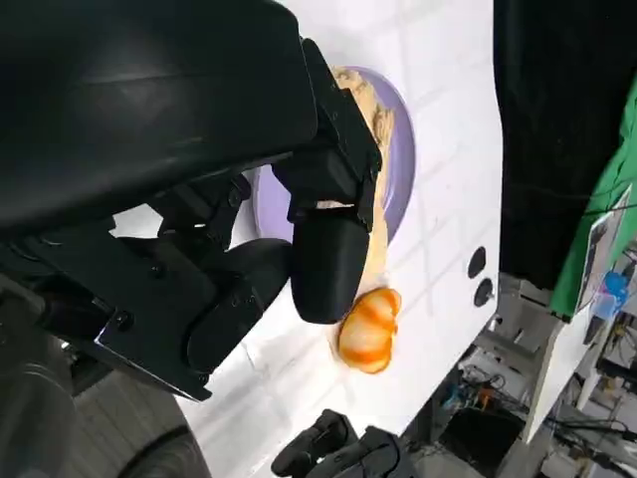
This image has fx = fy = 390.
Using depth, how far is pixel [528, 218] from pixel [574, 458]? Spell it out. Two hundred thirty-two centimetres
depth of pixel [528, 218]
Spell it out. Eighty-eight centimetres
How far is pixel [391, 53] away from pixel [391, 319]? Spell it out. Twenty-eight centimetres
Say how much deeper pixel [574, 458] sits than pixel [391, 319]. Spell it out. One hundred ninety-four centimetres
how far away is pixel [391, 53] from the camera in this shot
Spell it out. Thirty-seven centimetres
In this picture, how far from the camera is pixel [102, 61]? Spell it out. Five centimetres
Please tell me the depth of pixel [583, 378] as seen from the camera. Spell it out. One hundred seventy-eight centimetres
